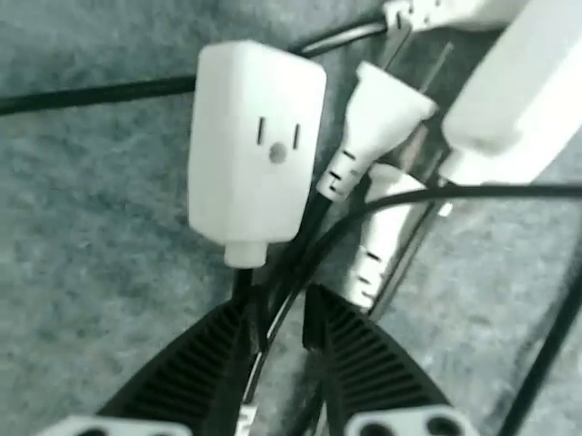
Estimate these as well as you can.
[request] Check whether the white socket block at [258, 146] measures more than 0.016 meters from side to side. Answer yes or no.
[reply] yes
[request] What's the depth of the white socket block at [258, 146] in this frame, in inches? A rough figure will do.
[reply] Approximately 4 inches.
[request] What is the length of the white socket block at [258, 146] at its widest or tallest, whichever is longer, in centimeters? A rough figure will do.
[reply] Around 6 centimeters long.
